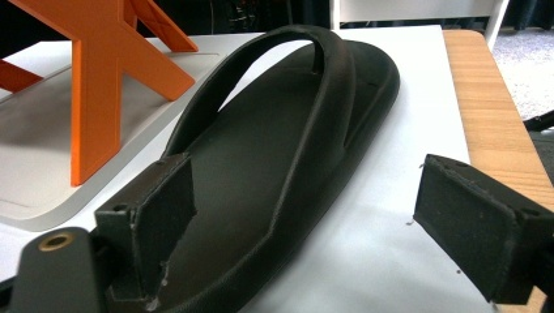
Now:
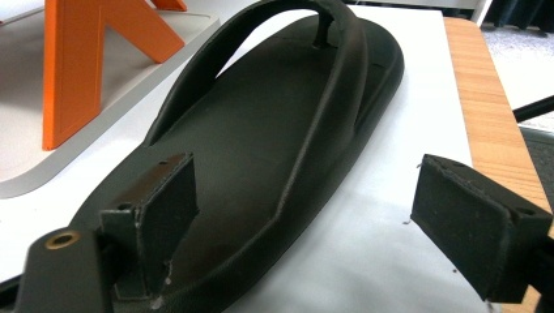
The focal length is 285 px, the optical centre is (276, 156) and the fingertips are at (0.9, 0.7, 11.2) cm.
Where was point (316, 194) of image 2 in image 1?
[309, 210]
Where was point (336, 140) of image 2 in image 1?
[324, 159]
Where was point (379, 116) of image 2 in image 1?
[374, 132]
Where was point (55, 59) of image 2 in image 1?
[80, 103]
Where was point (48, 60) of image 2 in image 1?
[75, 104]
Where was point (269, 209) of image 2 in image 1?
[264, 227]
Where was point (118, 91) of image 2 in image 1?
[136, 129]
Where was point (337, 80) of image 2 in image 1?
[322, 104]
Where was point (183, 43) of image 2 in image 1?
[194, 81]
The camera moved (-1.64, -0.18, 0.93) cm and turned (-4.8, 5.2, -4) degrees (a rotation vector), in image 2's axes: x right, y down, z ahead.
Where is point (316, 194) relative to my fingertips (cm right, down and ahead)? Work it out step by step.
In image 1: (309, 210)
Lens distortion: small
Corrected for the turn = (309, 210) rotated by (4.8, -5.2, 4) degrees = (280, 187)
Disparity in x = 280 - 316 = -36 px
Pixels from centre = 280 - 276 = 4 px
Depth = (focal length * move right - pixels from centre * move ahead) / disparity = (285 * (-1.64) - 4 * 0.93) / (-36) = (-467.4 - 3.72) / (-36) = -471.12 / (-36) = 13.1 cm
Right of the camera = (x - centre x) * depth / focal length = (316 - 276) * 13.1 / 285 = 1.8 cm
Down from the camera = (y - centre y) * depth / focal length = (194 - 156) * 13.1 / 285 = 1.7 cm
From the fingertips = (right, down, depth) - fingertips = (1.8, 1.7, 13.1) - (0.9, 0.7, 11.2) = (0.9, 1.0, 1.9) cm
Would the fingertips close on that exact spot? maybe
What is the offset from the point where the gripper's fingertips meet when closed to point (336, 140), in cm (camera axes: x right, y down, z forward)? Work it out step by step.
In image 1: (324, 159)
Lens distortion: small
Corrected for the turn = (324, 159) rotated by (4.8, -5.2, 4) degrees = (298, 138)
Disparity in x = 298 - 336 = -38 px
Pixels from centre = 298 - 276 = 22 px
Depth = (focal length * move right - pixels from centre * move ahead) / disparity = (285 * (-1.64) - 22 * 0.93) / (-38) = (-467.4 - 20.46) / (-38) = -487.86 / (-38) = 12.8 cm
Right of the camera = (x - centre x) * depth / focal length = (336 - 276) * 12.8 / 285 = 2.7 cm
Down from the camera = (y - centre y) * depth / focal length = (140 - 156) * 12.8 / 285 = -0.7 cm
From the fingertips = (right, down, depth) - fingertips = (2.7, -0.7, 12.8) - (0.9, 0.7, 11.2) = (1.8, -1.4, 1.6) cm
Would the fingertips close on that exact spot? no
